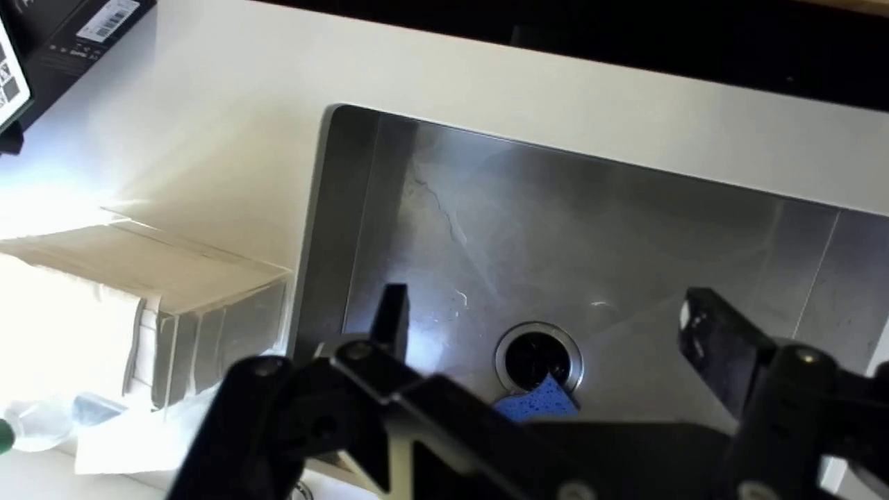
Edge to edge, the drain at <538, 351> spans 115 millimeters.
A straight line from the blue sponge at <544, 401> to the drain at <538, 351> would be 67 millimeters long.
